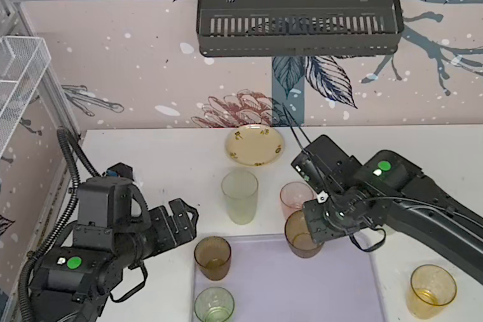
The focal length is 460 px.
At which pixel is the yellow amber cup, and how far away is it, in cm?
(430, 291), 92.9 cm
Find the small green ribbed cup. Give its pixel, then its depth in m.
(213, 305), 0.907 m
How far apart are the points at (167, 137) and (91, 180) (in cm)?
66.5
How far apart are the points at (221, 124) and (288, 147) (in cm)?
20.2
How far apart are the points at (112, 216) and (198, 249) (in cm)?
36.7
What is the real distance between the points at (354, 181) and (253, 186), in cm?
44.7
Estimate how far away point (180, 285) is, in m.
0.947
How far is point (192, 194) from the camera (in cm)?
109.5
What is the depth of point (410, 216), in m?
0.522
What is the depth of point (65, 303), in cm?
48.4
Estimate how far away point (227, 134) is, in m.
1.222
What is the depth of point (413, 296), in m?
0.848
